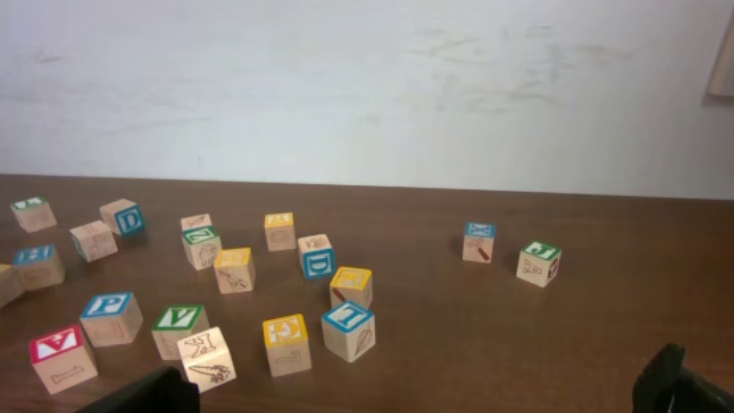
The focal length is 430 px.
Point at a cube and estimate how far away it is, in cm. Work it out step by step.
Pixel: (61, 355)
Endpoints: (51, 333), (72, 384)
Size in the image = √((72 - 51)² + (384 - 333)²) = 55 px
Real size ≈ 4.0 cm
Distance from the camera = focal length · real size / size in the image = 430 · 4.0 / 55 = 31.3 cm
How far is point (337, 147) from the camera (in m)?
0.62
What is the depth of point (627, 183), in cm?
60.4
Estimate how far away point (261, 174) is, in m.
0.65
